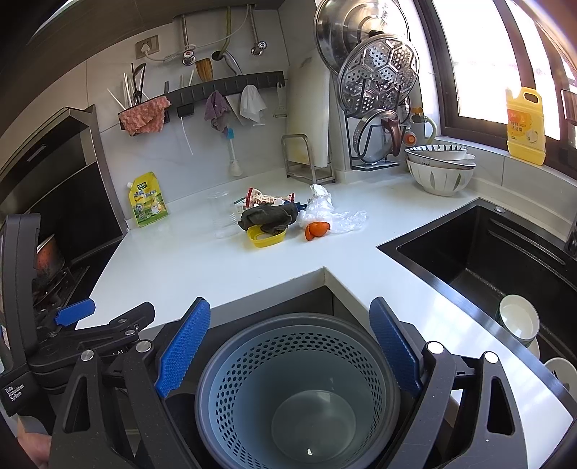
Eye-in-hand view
By my estimate, the spot at pixel column 417, row 288 is 24.8 centimetres from the camera.
The depth at the spot at pixel column 434, row 274 is 41.2 centimetres.
In camera coordinates, the spot at pixel column 246, row 212 has a depth of 41.9 centimetres.
The distance from the camera to the spot at pixel column 328, row 207 is 42.6 centimetres.
